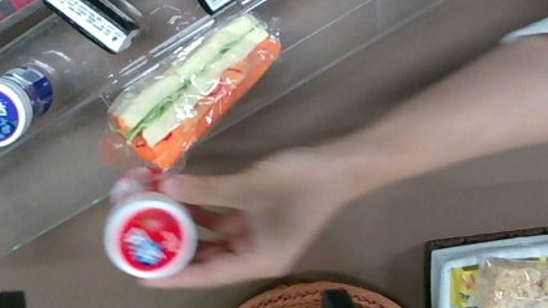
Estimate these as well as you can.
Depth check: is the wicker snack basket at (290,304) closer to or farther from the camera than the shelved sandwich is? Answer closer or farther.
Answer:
Farther.
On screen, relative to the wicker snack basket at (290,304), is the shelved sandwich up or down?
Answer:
Up.
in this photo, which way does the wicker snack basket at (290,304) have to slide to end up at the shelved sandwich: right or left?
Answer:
Left.
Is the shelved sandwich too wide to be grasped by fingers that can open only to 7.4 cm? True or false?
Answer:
False.
